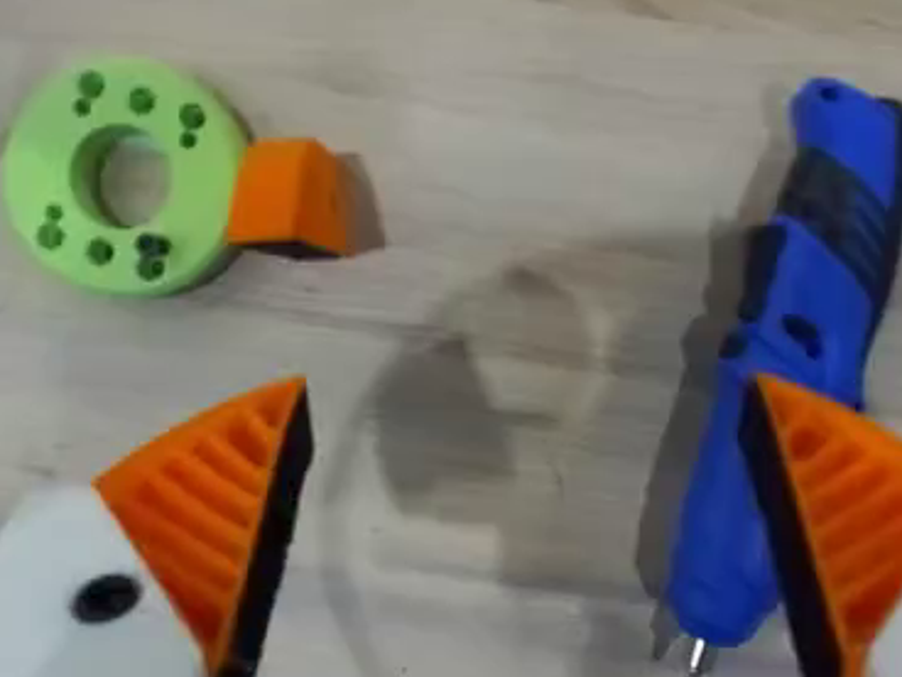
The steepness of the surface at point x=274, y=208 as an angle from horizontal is 30°.
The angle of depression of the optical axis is 85°.
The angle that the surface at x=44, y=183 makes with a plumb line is 86°.
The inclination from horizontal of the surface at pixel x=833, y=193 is 19°.
